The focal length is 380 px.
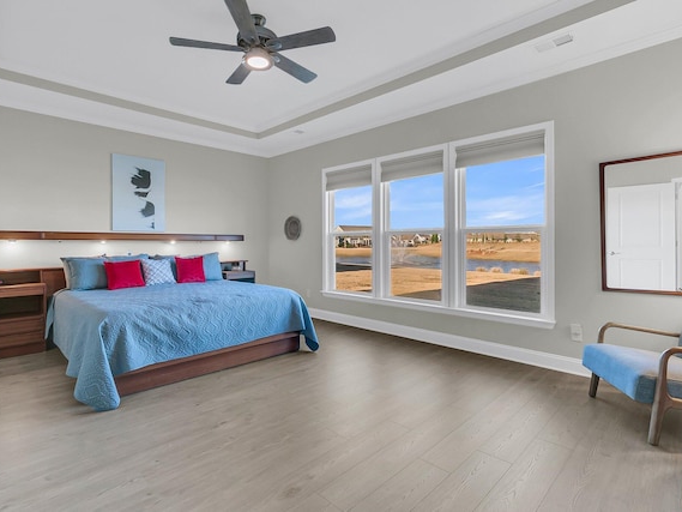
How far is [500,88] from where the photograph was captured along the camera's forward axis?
12.5 ft

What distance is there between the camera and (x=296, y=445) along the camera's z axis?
87.2 inches

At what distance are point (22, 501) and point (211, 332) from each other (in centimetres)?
169

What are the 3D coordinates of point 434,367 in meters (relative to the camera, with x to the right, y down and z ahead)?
(0.88, 1.05, 3.58)

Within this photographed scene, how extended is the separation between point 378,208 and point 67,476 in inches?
159

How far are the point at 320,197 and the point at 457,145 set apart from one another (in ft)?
7.27

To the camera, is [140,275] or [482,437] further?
[140,275]

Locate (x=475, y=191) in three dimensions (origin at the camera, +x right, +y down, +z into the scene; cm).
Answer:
(146, -71, 417)

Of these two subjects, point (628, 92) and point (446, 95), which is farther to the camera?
point (446, 95)

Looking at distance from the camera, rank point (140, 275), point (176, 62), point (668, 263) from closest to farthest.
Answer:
1. point (668, 263)
2. point (176, 62)
3. point (140, 275)

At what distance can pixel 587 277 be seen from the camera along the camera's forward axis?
3.35 meters

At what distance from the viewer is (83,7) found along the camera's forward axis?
2762 millimetres

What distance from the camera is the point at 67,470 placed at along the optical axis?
193 cm

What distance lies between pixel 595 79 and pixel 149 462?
4347 mm

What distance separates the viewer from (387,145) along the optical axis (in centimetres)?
482

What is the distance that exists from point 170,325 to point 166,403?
612 mm

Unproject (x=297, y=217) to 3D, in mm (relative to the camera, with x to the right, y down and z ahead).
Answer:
(-707, -620, 6056)

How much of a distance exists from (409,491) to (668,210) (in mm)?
2849

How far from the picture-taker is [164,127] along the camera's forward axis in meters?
5.03

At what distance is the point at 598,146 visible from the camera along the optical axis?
328cm

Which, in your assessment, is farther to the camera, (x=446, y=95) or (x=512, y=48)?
(x=446, y=95)

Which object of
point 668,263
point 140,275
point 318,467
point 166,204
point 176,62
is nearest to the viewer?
point 318,467

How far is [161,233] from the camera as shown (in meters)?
5.17
